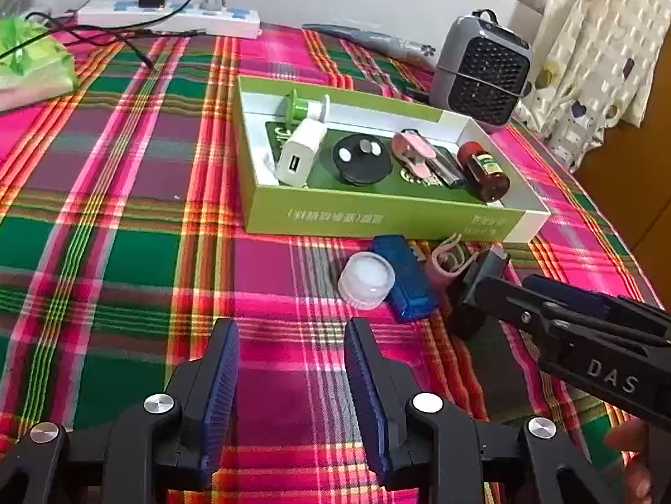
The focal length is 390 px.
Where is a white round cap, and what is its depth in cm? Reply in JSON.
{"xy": [364, 282], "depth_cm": 19.0}
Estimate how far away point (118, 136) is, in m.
0.262
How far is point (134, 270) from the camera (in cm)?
18.4
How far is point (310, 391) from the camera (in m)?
0.160
